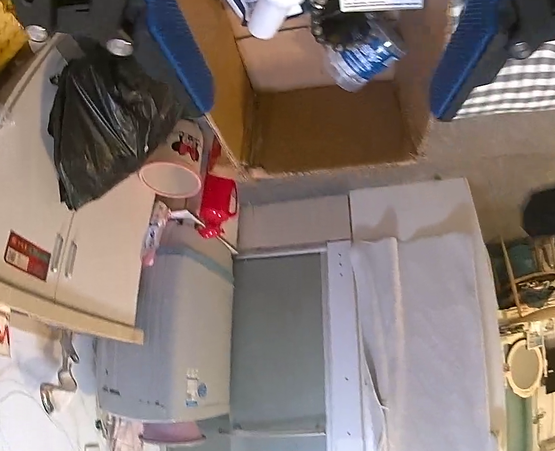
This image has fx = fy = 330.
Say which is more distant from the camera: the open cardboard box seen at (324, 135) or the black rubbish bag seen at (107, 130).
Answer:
the black rubbish bag
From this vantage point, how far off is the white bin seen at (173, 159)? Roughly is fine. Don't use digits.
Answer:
one hundred five centimetres
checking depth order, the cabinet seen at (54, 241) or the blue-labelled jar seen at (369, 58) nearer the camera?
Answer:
the blue-labelled jar
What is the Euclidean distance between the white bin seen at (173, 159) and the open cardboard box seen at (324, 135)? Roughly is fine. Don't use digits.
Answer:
seventy-eight centimetres
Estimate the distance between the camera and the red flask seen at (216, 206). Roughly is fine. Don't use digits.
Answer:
one hundred twenty-three centimetres
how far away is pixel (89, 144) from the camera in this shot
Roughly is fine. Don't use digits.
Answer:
seventy-four centimetres
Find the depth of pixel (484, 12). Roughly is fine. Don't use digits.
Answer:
six centimetres
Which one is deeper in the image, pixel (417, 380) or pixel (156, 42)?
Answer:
pixel (417, 380)
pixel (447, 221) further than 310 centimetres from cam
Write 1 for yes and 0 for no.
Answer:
0
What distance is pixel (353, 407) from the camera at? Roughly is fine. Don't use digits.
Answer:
one hundred twenty-two centimetres
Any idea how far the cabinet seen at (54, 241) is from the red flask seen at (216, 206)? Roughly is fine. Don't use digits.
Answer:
sixty-three centimetres
